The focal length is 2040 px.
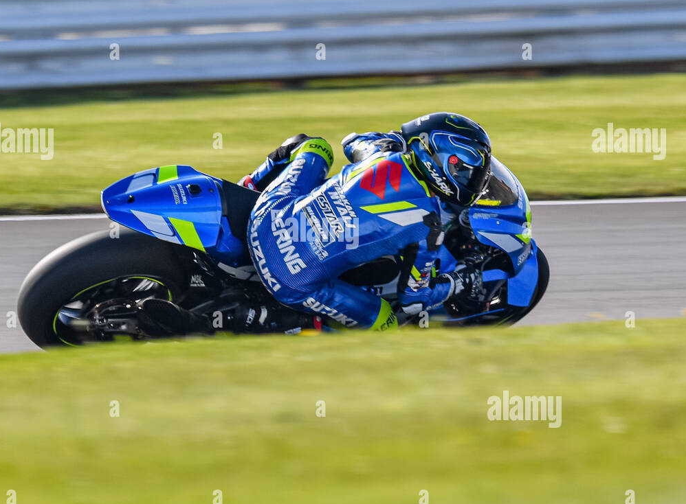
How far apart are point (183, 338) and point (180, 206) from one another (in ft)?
2.20

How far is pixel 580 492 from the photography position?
7.22 meters

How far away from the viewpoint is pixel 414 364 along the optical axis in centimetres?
926

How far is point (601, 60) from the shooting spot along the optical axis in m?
24.1

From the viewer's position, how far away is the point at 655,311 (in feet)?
41.6

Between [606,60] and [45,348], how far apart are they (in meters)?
14.9

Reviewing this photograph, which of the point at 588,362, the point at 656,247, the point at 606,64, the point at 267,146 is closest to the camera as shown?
the point at 588,362

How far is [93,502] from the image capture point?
23.1ft

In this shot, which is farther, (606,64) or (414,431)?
(606,64)

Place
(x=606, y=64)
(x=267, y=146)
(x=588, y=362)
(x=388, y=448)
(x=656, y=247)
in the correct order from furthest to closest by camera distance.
(x=606, y=64) → (x=267, y=146) → (x=656, y=247) → (x=588, y=362) → (x=388, y=448)

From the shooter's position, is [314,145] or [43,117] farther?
[43,117]

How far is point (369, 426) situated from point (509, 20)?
15827 millimetres

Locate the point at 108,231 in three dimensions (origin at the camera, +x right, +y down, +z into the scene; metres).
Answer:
(-1.14, -0.10, 9.88)

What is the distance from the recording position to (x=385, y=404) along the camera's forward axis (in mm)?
8538

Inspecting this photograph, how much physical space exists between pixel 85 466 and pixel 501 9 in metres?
16.6

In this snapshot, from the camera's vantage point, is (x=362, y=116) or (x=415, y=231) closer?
(x=415, y=231)

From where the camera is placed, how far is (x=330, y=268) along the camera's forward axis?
383 inches

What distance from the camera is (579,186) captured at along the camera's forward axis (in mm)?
17463

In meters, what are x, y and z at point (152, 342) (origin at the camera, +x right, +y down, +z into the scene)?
(-0.93, 0.44, 9.97)

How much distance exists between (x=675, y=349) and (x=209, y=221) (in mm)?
2342

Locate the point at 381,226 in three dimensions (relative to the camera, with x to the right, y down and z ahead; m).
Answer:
(0.18, -0.12, 9.57)

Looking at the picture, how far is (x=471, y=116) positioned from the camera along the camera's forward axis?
21.8 metres

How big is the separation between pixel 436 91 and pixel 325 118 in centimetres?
216
